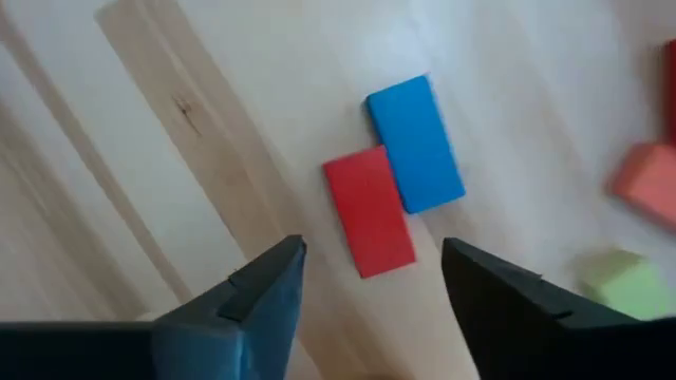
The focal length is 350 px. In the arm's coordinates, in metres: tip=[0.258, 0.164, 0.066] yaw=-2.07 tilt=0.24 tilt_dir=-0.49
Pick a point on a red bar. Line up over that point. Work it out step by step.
Red bar: pixel (368, 211)
Spot straight below the gripper: (364, 216)
Error right in the picture ≈ 0.002 m
Error up in the picture ≈ 0.002 m
Picture right, in the arm's axes = (cos(yaw), sin(yaw)) = (cos(-2.07), sin(-2.07)) = (-0.479, -0.878)
Picture up, in the arm's axes = (-sin(yaw), cos(yaw)) = (0.878, -0.479)
Move = error right × picture right + error up × picture up = 0.002 × (-0.479, -0.878) + 0.002 × (0.878, -0.479) = (0.001, -0.003) m
Target = tip + move = (0.258, 0.164) + (0.001, -0.003) = (0.259, 0.161) m
Length of the move = √(0.001² + (-0.003)²) = 0.003 m
Already lined up (within 0.02 m)? 0.003 < 0.02, so yes
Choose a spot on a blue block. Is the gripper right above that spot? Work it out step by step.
Blue block: pixel (415, 143)
Spot straight below the gripper: (364, 216)
Error right in the picture ≈ 0.024 m
Error up in the picture ≈ 0.036 m
Picture right, in the arm's axes = (cos(yaw), sin(yaw)) = (cos(-2.07), sin(-2.07)) = (-0.479, -0.878)
Picture up, in the arm's axes = (-sin(yaw), cos(yaw)) = (0.878, -0.479)
Move = error right × picture right + error up × picture up = 0.024 × (-0.479, -0.878) + 0.036 × (0.878, -0.479) = (0.020, -0.038) m
Target = tip + move = (0.258, 0.164) + (0.020, -0.038) = (0.278, 0.126) m
Length of the move = √(0.020² + (-0.038)²) = 0.043 m
Lined up (within 0.02 m)? 0.043 ≥ 0.02, so no
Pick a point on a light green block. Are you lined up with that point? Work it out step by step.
Light green block: pixel (625, 284)
Spot straight below the gripper: (364, 216)
Error right in the picture ≈ 0.142 m
Error up in the picture ≈ -0.039 m
Picture right, in the arm's axes = (cos(yaw), sin(yaw)) = (cos(-2.07), sin(-2.07)) = (-0.479, -0.878)
Picture up, in the arm's axes = (-sin(yaw), cos(yaw)) = (0.878, -0.479)
Move = error right × picture right + error up × picture up = 0.142 × (-0.479, -0.878) + (-0.039) × (0.878, -0.479) = (-0.102, -0.106) m
Target = tip + move = (0.258, 0.164) + (-0.102, -0.106) = (0.156, 0.058) m
Length of the move = √((-0.102)² + (-0.106)²) = 0.147 m
Lined up (within 0.02 m)? 0.147 ≥ 0.02, so no
